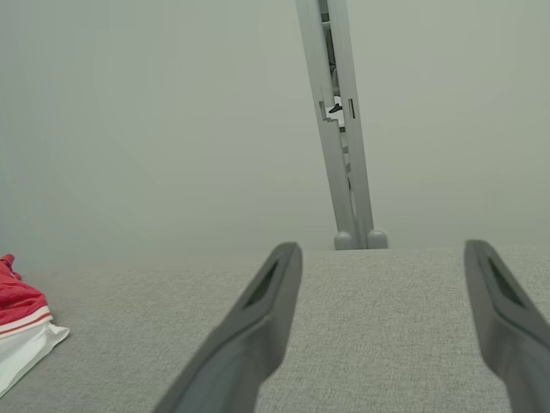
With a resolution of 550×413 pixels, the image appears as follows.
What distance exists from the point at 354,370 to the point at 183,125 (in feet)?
2.225

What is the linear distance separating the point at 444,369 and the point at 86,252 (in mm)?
987

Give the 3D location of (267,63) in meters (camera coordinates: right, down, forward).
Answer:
(-0.009, -0.251, 0.755)

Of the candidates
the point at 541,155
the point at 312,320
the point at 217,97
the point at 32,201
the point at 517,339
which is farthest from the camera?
the point at 32,201

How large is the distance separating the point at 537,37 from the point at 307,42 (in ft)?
1.226

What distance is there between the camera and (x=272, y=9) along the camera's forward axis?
0.717 meters

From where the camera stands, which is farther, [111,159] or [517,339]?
[111,159]

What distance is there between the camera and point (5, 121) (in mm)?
1015

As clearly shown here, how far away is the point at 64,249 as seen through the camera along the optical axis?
3.634ft

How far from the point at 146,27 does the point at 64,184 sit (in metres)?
0.415

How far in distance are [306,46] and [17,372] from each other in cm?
59.3

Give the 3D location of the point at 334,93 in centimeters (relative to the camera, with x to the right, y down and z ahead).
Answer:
(10.8, -20.1, 73.6)

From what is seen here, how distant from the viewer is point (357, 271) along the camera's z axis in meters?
0.422

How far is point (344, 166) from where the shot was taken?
2.537 ft

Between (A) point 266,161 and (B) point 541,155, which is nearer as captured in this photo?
(B) point 541,155

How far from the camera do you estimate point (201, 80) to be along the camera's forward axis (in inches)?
31.98

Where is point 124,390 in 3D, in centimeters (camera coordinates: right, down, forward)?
(-11.1, 13.9, 33.5)

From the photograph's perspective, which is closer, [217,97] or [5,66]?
[217,97]

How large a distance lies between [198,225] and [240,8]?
44.1 centimetres

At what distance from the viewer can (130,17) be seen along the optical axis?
81.8 cm

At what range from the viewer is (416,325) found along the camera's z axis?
1.022ft

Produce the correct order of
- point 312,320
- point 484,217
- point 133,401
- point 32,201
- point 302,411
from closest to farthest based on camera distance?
point 302,411, point 133,401, point 312,320, point 484,217, point 32,201

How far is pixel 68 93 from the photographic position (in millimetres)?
930
